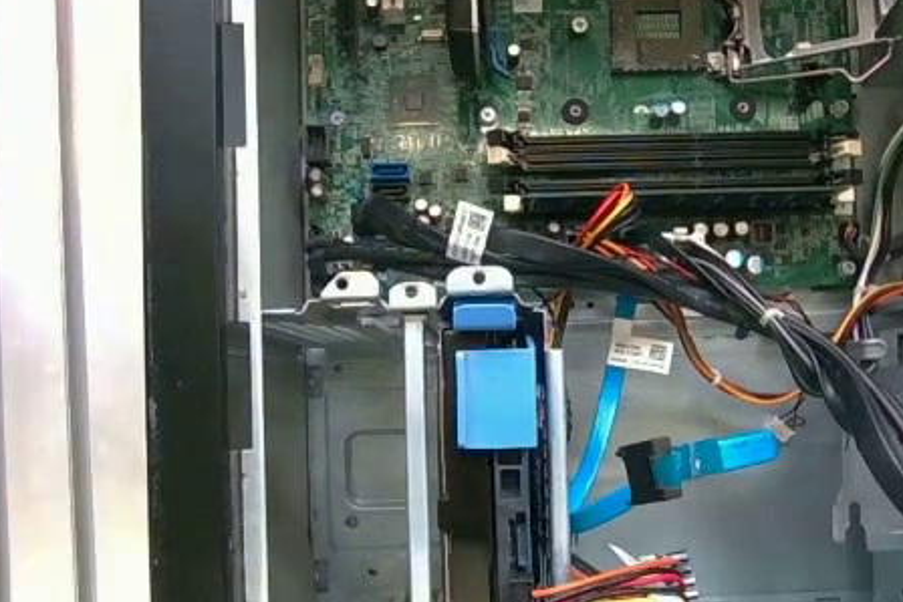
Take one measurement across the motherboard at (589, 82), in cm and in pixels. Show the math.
Real size ≈ 24.3 cm
Opposite edges: (305, 82), (853, 82)
Size in pixels = 853 - 305 = 548 px
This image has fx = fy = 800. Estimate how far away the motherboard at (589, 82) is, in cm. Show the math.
Distance = focal length · real size / size in pixels = 800 · 24.3 / 548 = 35.5 cm
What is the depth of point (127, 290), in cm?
36.9
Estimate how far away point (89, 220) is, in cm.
37.0
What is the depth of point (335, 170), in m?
0.35
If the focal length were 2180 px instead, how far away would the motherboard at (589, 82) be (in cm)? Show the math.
Distance = focal length · real size / size in pixels = 2180 · 24.3 / 548 = 96.7 cm
